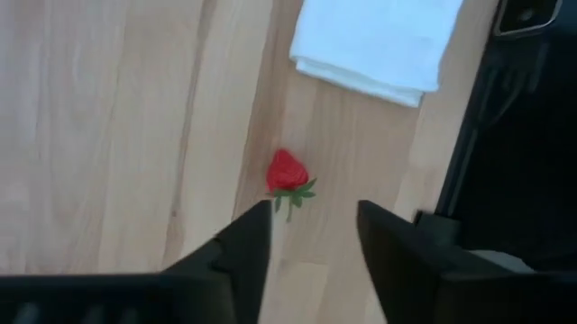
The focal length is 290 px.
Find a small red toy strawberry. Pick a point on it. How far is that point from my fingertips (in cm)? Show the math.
Where the fingertips would meet: at (317, 216), depth: about 11.0 cm
Small red toy strawberry: at (289, 184), depth: about 21.0 cm
Ahead = object depth - fingertip depth = 21.0 - 11.0 = 10.0 cm
Right of the fingertips: about -1.1 cm
Down from the fingertips: about -0.5 cm
Straight-line distance = sqrt(ahead^2 + right^2 + down^2) = sqrt(10.0^2 + (-1.1)^2 + (-0.5)^2) = 10.1 cm
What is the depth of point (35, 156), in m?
0.198
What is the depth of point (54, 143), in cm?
19.9
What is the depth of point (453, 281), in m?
0.055
